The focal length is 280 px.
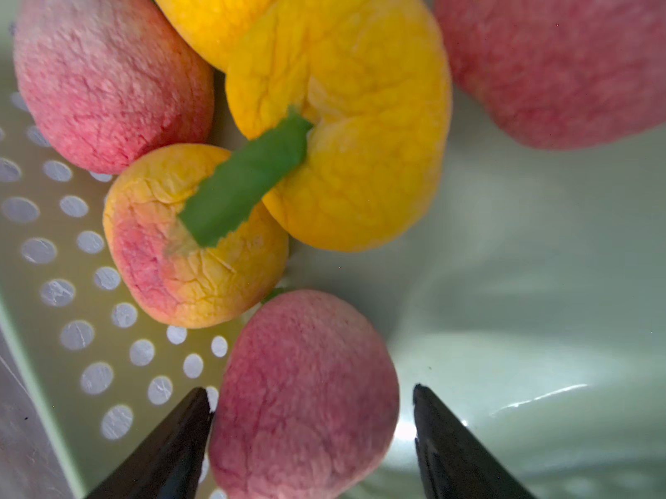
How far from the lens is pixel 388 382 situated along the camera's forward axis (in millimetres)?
92

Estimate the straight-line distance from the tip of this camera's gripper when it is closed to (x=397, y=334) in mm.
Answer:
46

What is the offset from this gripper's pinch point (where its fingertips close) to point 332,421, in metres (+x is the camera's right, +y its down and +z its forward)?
(0.007, -0.005, -0.019)

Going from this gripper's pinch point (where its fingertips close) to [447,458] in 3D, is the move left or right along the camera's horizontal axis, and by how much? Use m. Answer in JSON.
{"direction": "right", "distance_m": 0.037}

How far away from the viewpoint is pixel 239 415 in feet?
0.26

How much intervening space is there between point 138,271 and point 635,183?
15.7 centimetres

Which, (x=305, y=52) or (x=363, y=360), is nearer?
(x=305, y=52)

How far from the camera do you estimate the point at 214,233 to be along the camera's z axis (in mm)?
59

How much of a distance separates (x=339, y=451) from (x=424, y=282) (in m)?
0.07

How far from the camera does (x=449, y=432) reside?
0.07 m

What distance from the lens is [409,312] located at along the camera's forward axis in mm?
120

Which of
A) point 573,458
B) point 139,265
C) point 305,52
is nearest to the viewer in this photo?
point 305,52

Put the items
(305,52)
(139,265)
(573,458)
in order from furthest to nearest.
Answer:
(573,458)
(139,265)
(305,52)

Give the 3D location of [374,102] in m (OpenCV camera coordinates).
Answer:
(0.009, -0.029, 0.060)

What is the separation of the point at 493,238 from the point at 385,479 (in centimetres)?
11.3

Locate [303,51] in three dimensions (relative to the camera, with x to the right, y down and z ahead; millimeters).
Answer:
(-7, -41, 61)

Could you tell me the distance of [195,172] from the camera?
0.09 meters

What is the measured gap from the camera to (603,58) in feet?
0.17

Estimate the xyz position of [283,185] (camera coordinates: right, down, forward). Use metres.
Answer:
(-0.013, -0.015, 0.071)

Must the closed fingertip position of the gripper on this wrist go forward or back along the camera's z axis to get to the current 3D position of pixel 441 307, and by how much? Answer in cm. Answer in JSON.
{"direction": "forward", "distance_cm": 2.0}

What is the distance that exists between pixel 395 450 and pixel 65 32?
0.19 metres

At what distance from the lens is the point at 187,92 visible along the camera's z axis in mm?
96

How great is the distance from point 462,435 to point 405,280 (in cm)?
5.4

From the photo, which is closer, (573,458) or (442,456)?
(442,456)

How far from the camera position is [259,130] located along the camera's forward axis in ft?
0.23

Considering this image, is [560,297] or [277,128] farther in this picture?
[560,297]

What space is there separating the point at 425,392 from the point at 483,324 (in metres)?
0.04
